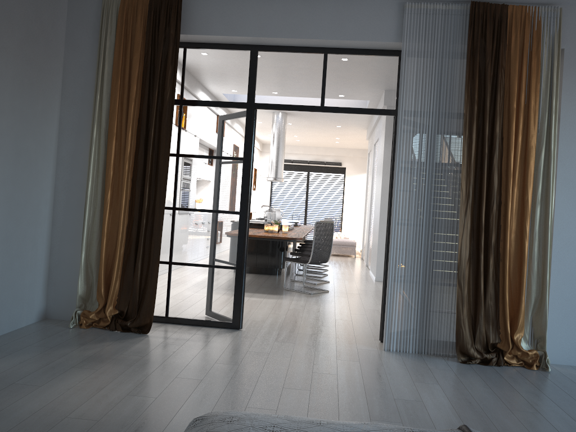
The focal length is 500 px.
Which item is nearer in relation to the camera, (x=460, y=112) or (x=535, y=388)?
(x=535, y=388)

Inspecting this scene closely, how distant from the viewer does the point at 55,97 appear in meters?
4.58

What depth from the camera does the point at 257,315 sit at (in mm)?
5383

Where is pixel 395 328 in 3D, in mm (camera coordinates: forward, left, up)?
(4316, -927, -1089)

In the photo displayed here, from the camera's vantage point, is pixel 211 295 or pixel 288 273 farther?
pixel 288 273

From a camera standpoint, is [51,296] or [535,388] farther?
[51,296]

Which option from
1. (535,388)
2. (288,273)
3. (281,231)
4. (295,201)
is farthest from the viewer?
(295,201)

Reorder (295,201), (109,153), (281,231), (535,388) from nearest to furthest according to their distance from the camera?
(535,388)
(109,153)
(281,231)
(295,201)

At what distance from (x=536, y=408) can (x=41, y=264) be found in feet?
13.6

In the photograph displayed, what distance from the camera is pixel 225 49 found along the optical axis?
15.6 feet

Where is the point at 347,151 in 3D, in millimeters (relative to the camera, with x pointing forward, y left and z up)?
(17087, -2033, 1759)

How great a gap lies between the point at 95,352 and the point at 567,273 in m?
3.90

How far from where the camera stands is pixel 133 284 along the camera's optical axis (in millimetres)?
4401

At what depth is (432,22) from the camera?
435cm

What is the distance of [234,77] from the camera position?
4.75 meters

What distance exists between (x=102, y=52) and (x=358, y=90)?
2381mm

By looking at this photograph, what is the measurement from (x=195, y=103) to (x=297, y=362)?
2558 millimetres

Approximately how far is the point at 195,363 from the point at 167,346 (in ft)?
1.56

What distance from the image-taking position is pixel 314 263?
7.08 meters

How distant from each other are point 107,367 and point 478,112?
11.6ft

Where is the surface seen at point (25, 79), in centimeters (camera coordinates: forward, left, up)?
(413, 217, 103)

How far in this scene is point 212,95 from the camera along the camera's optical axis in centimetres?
477

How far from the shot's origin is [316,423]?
5.51ft
